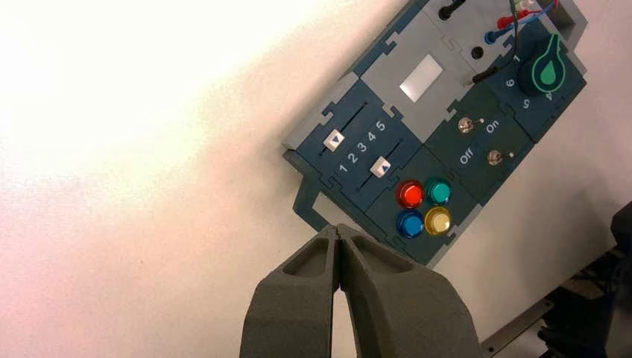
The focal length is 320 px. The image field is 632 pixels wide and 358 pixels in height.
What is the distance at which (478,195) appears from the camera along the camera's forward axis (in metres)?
0.372

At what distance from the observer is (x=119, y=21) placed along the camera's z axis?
0.359 metres

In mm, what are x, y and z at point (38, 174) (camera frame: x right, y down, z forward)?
(-310, -6, 358)

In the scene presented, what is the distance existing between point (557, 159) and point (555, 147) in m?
0.020

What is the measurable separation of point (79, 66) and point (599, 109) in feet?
2.351

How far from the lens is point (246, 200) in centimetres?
40.5

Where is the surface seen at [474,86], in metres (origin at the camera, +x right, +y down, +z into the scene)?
(0.177, -0.105, 0.357)

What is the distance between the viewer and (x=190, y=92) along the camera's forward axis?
38.0 cm

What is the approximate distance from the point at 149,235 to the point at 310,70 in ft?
0.925

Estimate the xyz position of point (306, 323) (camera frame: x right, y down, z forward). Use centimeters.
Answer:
(-0.2, 3.1, 7.0)

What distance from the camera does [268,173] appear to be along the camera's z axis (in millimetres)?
407

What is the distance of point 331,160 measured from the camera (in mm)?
333

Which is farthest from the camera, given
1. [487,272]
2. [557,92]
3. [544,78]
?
[487,272]

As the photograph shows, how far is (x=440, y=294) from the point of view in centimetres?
7.6

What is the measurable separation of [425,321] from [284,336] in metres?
0.031

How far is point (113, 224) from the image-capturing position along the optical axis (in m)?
0.378

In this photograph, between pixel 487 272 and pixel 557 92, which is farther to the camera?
pixel 487 272

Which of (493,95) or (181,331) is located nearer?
(493,95)

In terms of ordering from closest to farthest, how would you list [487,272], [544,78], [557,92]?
[544,78] < [557,92] < [487,272]

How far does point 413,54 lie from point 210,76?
0.232m

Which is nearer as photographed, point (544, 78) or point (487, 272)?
point (544, 78)

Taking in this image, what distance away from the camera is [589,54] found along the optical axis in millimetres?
482

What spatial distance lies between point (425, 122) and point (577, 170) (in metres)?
0.329
